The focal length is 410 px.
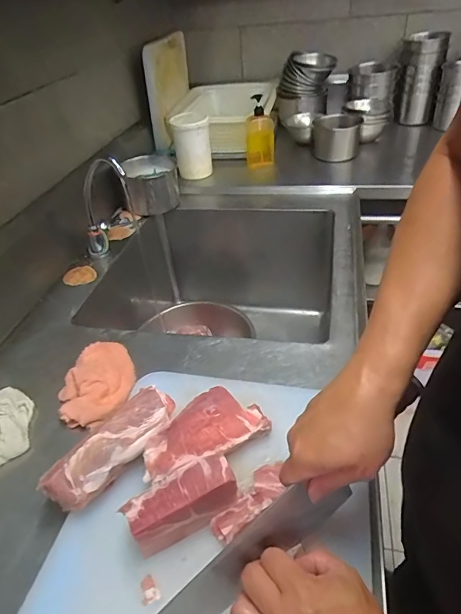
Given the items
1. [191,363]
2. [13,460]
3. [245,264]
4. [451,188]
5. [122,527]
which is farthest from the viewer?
[245,264]

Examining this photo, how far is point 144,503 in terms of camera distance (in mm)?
432

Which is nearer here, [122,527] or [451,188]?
[451,188]

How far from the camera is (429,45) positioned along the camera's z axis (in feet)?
4.504

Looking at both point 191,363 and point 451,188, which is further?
point 191,363

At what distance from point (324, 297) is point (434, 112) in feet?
2.628

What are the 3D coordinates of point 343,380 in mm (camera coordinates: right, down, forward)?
(105, 69, 386)

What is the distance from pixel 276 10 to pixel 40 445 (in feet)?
4.565

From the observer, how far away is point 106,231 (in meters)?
1.027

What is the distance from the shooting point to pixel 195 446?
516 mm

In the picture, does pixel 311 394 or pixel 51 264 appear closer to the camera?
pixel 311 394

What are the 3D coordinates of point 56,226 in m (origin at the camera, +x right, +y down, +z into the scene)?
(-0.392, -0.182, 0.929)

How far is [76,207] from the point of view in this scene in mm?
964

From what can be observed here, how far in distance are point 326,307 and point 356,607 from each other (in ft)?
3.342

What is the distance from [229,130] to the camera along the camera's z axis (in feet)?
4.472

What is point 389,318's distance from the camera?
37.7 cm

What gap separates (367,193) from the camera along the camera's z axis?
1.144m

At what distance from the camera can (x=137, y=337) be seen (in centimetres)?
77.0

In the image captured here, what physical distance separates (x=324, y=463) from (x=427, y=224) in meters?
0.240

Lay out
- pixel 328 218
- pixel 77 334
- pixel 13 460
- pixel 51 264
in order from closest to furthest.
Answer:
pixel 13 460, pixel 77 334, pixel 51 264, pixel 328 218

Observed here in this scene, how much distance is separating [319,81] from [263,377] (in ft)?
4.134

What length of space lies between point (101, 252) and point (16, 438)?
0.521 m

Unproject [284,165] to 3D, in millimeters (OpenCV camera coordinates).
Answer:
(185, -480, 1404)
